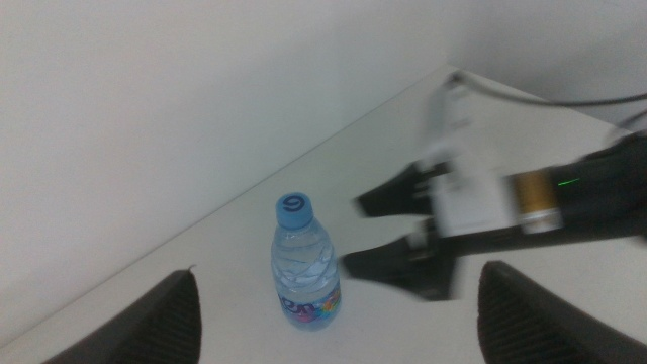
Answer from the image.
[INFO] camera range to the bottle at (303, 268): 0.41 m
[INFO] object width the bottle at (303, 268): 0.06 m
